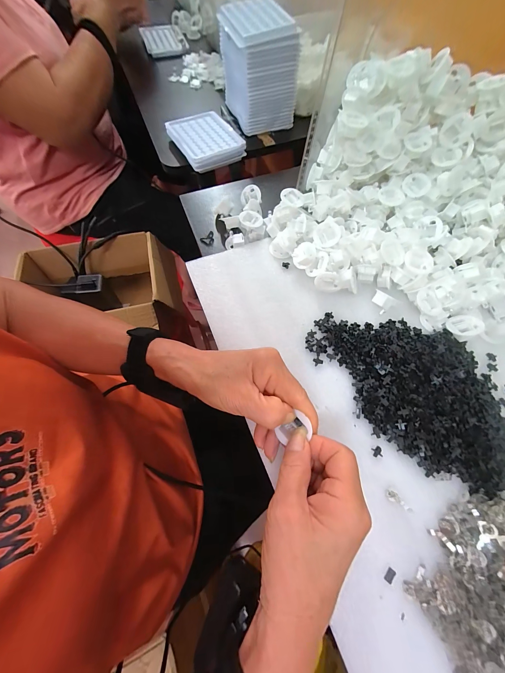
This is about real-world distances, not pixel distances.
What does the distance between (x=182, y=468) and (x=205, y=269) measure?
0.867 feet

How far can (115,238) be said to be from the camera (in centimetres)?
58.2

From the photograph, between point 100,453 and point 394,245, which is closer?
point 100,453

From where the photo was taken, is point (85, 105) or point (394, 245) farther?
point (85, 105)

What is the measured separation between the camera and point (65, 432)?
0.211 meters

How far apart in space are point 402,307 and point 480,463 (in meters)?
0.169

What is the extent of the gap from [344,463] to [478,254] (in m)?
0.313

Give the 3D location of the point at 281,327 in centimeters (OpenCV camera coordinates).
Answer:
(3.4, -1.0, 29.7)

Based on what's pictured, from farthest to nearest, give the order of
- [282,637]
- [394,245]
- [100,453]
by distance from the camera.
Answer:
[394,245] > [100,453] > [282,637]

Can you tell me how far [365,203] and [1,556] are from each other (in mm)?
465

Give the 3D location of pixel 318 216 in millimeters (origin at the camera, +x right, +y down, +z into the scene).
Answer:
(89, -163, 343)

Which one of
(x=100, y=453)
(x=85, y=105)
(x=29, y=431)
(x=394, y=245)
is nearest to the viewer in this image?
(x=29, y=431)

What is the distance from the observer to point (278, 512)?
0.539ft

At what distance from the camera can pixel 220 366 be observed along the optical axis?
212 mm

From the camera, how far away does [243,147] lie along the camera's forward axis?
0.428 m

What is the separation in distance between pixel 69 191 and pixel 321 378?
73.6 cm

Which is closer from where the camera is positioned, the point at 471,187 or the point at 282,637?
the point at 282,637

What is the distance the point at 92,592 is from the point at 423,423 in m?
0.301

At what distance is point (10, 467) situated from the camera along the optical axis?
0.582 feet

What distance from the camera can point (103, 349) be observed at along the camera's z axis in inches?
9.80

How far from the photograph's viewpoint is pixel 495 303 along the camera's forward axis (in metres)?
0.296

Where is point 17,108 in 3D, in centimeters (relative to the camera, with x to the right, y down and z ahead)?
(-42.4, -41.1, 45.7)

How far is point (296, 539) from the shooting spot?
0.510 feet
